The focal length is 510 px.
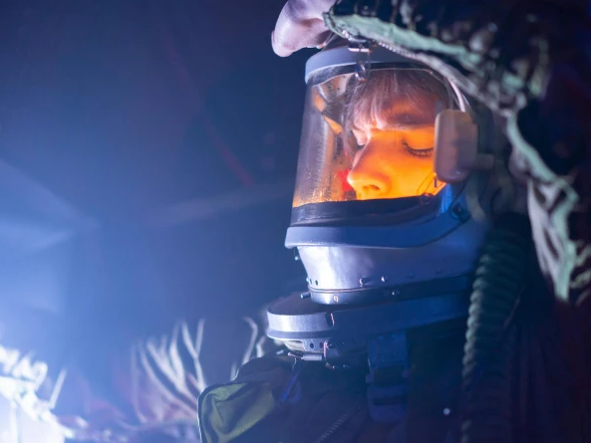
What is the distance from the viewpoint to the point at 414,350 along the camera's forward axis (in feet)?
2.72

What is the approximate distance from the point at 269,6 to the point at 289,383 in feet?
3.76

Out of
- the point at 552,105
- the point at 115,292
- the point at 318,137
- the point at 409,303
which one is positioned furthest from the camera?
the point at 115,292

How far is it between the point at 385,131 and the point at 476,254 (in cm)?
29

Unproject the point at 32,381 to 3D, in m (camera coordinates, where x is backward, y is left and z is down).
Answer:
(-1.65, 0.80, 0.49)

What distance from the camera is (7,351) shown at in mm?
1686

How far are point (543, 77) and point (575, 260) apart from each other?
21 centimetres

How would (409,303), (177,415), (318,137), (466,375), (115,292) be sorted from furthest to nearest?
(115,292) → (177,415) → (318,137) → (409,303) → (466,375)

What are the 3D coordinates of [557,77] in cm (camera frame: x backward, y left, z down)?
(-51, -27, -15)

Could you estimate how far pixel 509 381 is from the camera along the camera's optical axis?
2.17ft

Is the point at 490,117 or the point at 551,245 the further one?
the point at 490,117

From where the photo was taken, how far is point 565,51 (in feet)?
1.65

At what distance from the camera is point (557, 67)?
1.66ft

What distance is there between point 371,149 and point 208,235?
103cm

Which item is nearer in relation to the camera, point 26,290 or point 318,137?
point 318,137

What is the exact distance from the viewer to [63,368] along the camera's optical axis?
1653 mm

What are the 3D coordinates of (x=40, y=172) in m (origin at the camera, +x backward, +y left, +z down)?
(-1.85, 0.88, -0.17)

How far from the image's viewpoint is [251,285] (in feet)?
5.61

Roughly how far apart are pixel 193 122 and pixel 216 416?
1.10 metres

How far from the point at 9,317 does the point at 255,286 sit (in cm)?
78

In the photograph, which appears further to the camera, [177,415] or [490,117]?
[177,415]

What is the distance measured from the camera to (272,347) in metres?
1.40

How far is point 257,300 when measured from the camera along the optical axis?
1657 millimetres
